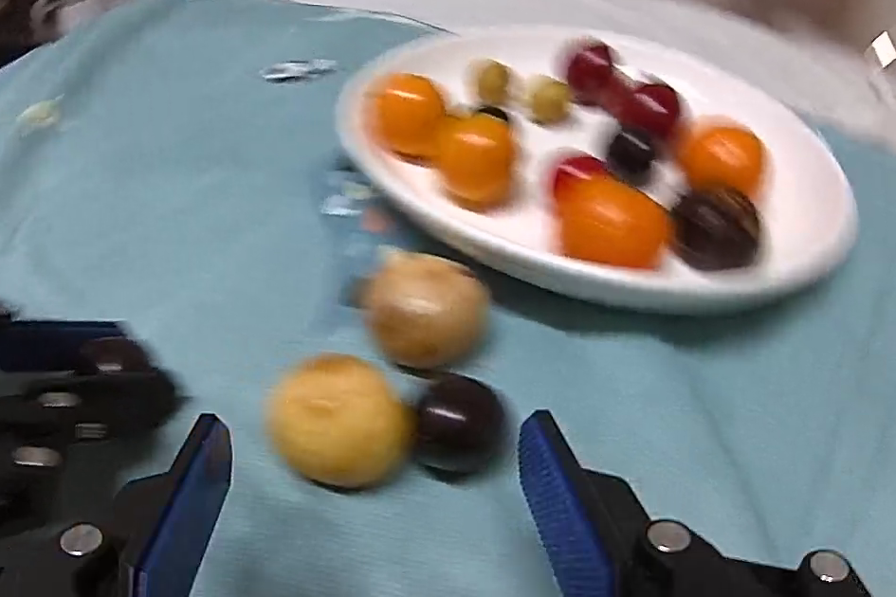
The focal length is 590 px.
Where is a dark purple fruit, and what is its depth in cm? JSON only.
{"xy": [462, 420], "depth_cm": 15.1}
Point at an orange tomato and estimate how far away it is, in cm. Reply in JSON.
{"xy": [610, 224], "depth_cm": 18.6}
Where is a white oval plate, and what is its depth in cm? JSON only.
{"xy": [804, 202], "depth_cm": 22.4}
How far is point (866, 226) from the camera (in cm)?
21.0
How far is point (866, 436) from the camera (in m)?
0.14
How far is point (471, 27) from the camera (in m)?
0.46
